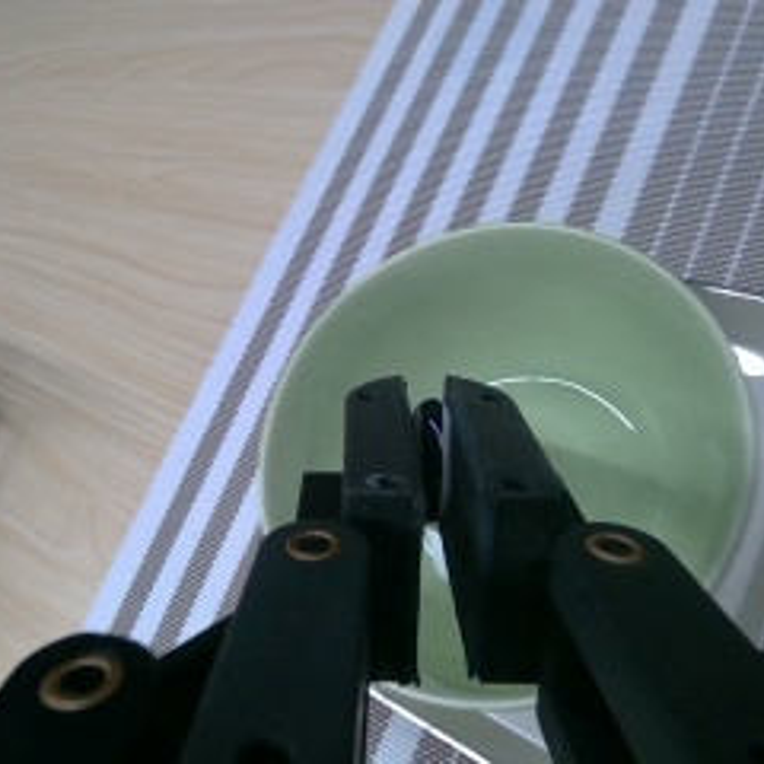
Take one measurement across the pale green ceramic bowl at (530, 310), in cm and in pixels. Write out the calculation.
True size ≈ 11.8 cm
Opposite edges: (290, 359), (751, 423)
Size in the image = √((751 - 290)² + (423 - 359)²) = 465 px
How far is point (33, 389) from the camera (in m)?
0.361
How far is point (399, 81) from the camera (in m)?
0.324
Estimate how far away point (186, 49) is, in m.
0.413
